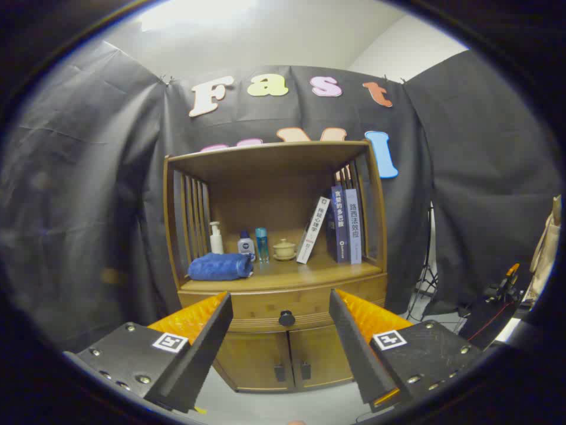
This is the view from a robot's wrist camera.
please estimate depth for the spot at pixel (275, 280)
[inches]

18.5 inches

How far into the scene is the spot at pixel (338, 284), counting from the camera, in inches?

16.2 inches

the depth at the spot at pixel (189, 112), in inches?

34.5 inches

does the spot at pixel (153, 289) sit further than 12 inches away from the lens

yes

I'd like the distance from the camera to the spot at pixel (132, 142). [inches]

25.2 inches

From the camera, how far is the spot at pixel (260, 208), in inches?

30.8 inches

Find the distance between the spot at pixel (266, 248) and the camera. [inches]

27.1 inches

